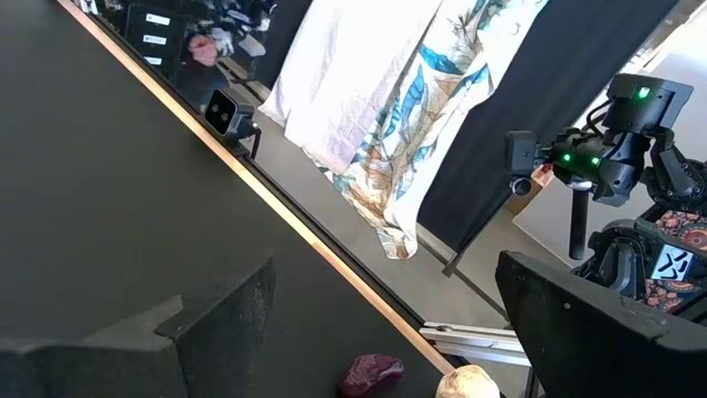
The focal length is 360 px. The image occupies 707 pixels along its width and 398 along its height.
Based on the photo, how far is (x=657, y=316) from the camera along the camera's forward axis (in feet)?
0.213

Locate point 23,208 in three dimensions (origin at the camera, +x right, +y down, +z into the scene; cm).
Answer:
(-21.7, 0.4, 23.1)

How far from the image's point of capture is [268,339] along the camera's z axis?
253mm

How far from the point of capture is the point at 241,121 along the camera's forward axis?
411 mm

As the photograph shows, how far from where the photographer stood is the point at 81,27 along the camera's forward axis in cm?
44.4

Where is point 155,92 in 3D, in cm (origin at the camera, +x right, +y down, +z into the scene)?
(-23.6, -12.9, 41.6)

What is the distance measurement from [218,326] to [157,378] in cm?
1.8

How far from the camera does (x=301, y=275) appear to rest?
1.039 feet

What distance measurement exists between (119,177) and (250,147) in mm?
165

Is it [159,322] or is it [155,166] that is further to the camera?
[155,166]

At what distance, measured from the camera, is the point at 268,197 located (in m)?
0.379

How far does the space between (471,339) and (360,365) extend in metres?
0.110

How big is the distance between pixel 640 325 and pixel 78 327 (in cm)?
24.8

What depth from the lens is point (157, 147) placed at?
34.6cm

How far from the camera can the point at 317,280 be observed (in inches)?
12.71

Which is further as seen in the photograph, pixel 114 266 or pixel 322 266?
pixel 322 266

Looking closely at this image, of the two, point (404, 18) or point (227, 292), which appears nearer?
point (227, 292)
